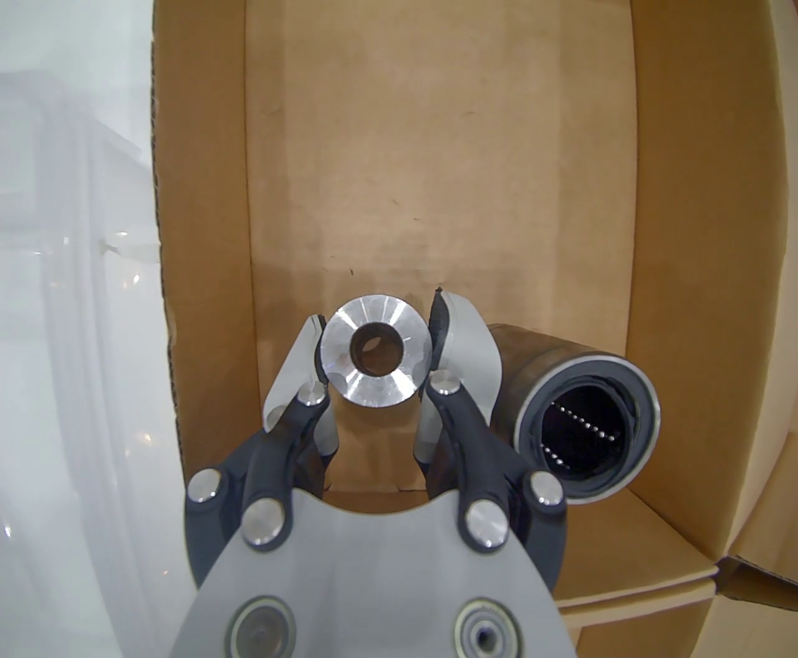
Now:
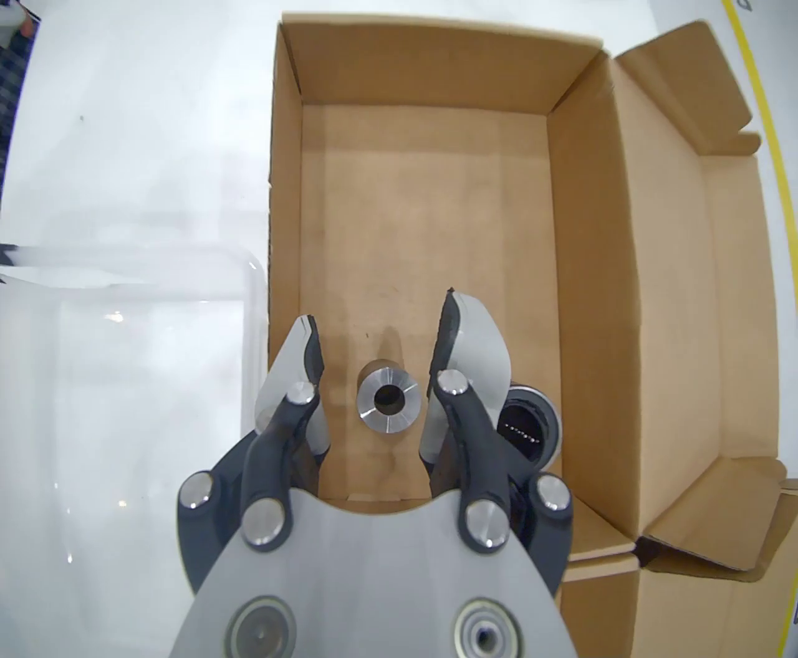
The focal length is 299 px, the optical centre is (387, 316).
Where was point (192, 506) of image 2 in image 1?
on the gripper
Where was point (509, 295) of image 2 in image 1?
[565, 212]
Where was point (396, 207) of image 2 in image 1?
[396, 68]
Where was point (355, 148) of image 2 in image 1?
out of view
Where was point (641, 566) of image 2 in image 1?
[716, 592]
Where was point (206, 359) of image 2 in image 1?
[131, 305]
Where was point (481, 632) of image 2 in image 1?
on the gripper
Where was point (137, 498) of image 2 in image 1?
[75, 477]
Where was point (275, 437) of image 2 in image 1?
on the gripper
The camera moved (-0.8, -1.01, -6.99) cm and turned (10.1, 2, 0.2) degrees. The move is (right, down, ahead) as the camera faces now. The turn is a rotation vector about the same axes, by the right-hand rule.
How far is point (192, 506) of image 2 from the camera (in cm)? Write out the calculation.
Same point in image 1: it moves with the camera, so can't triangulate
Depth by eye: about 6.4 cm
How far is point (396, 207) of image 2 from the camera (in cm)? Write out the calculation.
Same point in image 1: (396, 68)
Lens distortion: too large to triangulate
Depth by eye: about 22.8 cm
